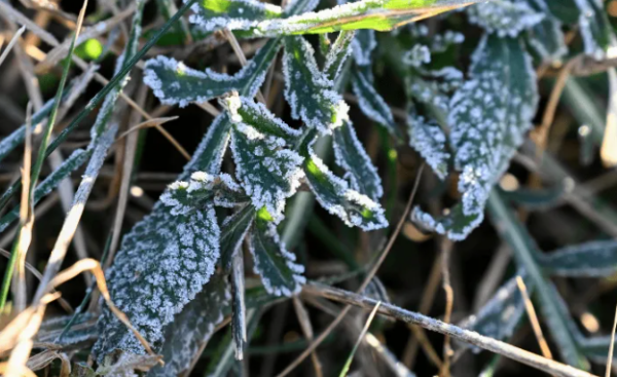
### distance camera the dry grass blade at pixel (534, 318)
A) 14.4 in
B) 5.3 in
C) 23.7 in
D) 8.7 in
D

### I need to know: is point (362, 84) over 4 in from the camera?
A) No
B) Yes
B

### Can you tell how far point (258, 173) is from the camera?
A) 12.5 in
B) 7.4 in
B

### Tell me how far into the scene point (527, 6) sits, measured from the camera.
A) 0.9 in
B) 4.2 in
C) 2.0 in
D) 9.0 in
D

